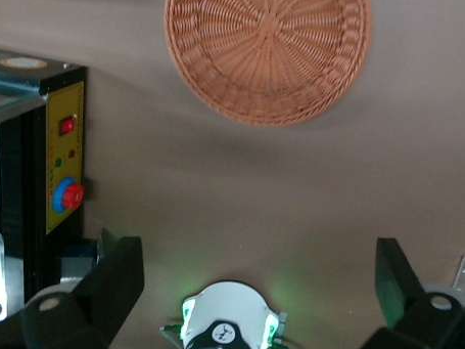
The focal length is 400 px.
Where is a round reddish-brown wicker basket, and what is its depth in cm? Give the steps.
Pixel: (267, 9)
Edge pixels: (165, 19), (370, 19)
Apparent size = 370 - 165 = 205 px
Real size ≈ 28.9 cm
Depth = focal length × real size / apparent size = 400 × 28.9 / 205 = 56.4 cm
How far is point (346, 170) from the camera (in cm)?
67.4
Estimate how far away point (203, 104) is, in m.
0.655
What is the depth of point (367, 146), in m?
0.660
